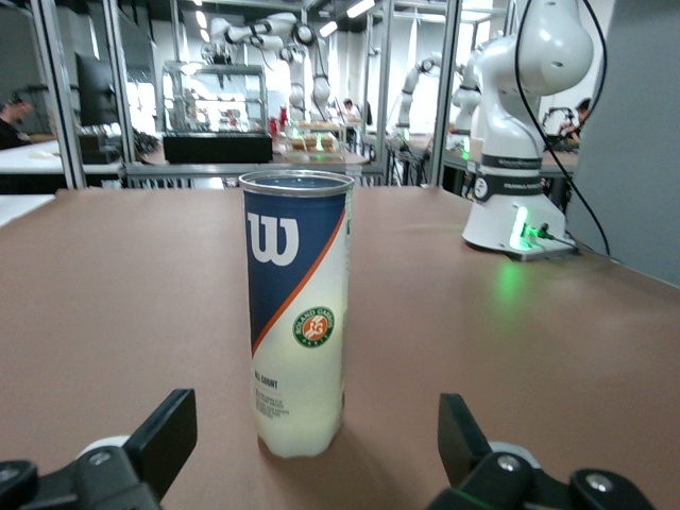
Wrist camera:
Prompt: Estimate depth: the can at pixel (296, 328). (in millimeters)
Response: approx. 271 mm

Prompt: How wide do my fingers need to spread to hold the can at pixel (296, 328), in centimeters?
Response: approx. 6.6 cm

